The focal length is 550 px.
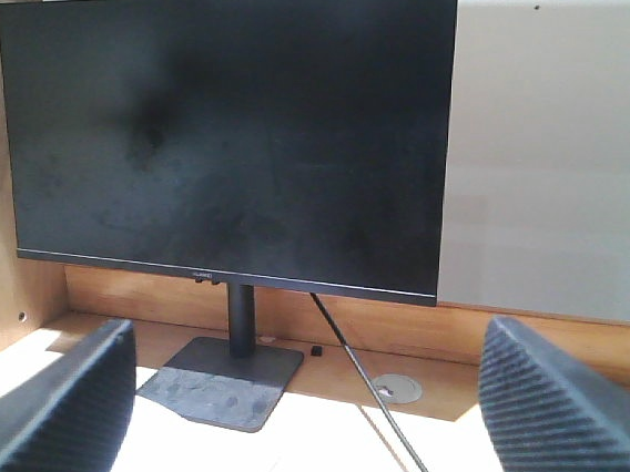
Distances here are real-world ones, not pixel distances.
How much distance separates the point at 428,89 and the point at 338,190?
0.138m

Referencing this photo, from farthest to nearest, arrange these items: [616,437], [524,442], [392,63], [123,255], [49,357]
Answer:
[49,357] > [123,255] > [392,63] > [524,442] > [616,437]

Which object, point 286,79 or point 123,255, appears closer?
point 286,79

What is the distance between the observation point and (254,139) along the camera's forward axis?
59.7 centimetres

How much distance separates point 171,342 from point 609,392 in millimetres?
805

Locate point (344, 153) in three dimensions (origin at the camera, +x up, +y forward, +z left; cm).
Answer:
(8.8, 57.3, -3.1)

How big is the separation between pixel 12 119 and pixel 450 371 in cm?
66.6

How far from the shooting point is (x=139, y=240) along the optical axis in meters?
0.666

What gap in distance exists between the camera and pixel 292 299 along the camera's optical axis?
829mm

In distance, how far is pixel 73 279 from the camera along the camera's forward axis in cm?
92.5

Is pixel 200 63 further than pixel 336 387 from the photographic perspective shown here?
No

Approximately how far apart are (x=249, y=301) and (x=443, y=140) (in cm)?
36.7

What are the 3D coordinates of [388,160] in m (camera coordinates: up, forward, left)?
(0.079, 0.563, -0.077)

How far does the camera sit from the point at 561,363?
9.6 centimetres

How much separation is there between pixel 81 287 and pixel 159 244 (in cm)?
34.6

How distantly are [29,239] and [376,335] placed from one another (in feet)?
1.627

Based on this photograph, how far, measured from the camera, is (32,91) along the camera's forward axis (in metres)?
0.660

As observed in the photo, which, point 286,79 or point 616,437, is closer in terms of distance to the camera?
point 616,437

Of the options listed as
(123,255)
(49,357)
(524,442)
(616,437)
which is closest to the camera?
(616,437)

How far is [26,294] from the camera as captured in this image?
84.0cm

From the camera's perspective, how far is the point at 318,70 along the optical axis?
561 millimetres

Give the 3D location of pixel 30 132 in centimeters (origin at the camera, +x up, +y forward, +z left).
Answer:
(13.0, 67.5, 35.4)

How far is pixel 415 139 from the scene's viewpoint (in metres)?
0.551
